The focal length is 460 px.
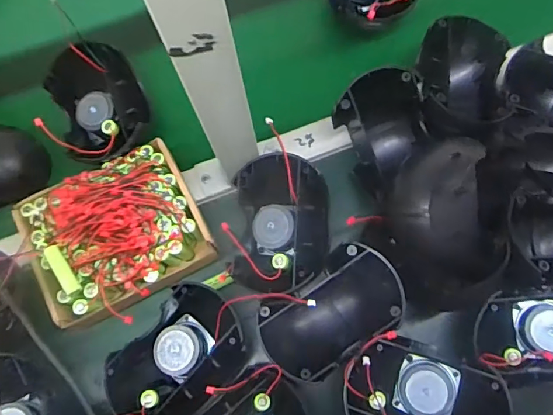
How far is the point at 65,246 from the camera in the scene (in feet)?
1.48

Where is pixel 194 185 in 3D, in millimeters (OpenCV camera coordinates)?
(-93, -25, 529)

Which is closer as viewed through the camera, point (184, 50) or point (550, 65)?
point (184, 50)

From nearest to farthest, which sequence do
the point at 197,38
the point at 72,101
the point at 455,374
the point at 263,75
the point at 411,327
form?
the point at 197,38 → the point at 455,374 → the point at 411,327 → the point at 72,101 → the point at 263,75

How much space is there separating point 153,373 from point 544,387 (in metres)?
0.37

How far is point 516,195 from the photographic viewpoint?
0.42m

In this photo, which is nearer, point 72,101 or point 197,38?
point 197,38

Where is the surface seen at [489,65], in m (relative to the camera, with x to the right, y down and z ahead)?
(0.242, -0.161, 0.518)

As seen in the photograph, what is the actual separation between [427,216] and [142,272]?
0.27 m

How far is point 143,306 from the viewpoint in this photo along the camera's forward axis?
51.5 centimetres

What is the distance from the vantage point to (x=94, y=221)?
44.5 centimetres

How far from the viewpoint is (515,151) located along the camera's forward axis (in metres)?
0.52

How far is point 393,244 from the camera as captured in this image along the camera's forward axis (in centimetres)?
45.9

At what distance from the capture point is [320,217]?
1.478 ft

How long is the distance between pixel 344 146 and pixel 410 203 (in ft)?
0.42

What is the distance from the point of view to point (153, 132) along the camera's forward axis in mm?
489

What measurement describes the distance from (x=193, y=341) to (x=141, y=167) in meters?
0.18

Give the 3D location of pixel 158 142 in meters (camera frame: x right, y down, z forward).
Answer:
(-0.122, -0.068, 0.486)

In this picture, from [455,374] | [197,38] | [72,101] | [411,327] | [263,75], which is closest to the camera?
[197,38]

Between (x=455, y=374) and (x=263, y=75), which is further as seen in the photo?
(x=263, y=75)

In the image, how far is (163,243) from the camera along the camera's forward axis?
0.46m

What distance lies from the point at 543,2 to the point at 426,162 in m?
0.35

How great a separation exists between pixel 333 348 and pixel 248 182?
0.604ft
